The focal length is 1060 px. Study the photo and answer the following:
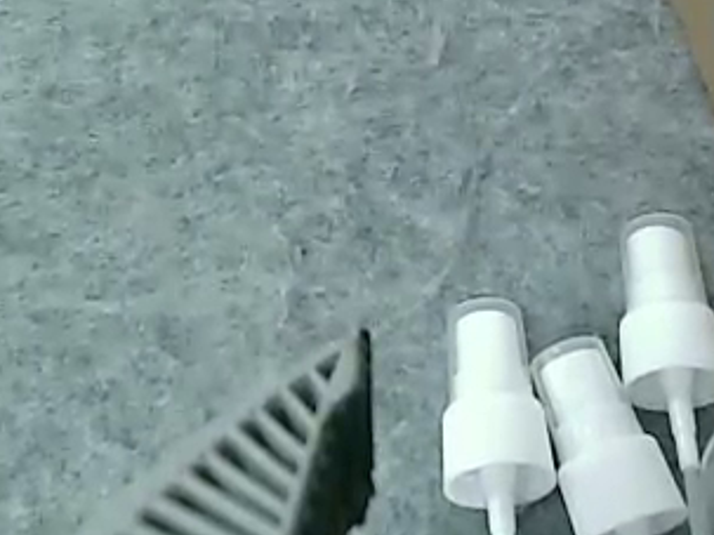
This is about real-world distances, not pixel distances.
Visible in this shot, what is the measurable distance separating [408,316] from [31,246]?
4.50 inches

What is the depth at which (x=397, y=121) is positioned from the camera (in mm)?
335

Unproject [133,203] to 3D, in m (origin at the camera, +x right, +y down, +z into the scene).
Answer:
(-0.067, -0.019, 0.331)

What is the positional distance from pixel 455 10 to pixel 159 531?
0.926 feet

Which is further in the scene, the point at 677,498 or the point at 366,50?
the point at 366,50

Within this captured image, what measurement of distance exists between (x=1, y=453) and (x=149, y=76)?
0.415 feet

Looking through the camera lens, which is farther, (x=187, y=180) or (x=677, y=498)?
(x=187, y=180)

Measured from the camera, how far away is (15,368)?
0.309 metres

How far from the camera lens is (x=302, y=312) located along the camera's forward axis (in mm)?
305

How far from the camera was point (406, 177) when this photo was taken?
32.5 cm

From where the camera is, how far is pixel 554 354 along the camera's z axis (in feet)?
0.876

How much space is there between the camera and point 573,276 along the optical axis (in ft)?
0.992

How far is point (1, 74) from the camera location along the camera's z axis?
14.19 inches

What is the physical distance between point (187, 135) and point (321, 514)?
9.88 inches

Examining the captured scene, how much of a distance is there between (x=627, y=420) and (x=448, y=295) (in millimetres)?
68

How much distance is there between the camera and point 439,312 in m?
0.299

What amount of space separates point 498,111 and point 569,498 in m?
0.134

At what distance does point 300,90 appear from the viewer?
34.5cm

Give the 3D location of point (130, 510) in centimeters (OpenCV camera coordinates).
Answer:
(-2.0, 2.1, 10.0)

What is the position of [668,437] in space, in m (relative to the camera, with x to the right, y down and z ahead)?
(0.078, 0.043, 0.264)
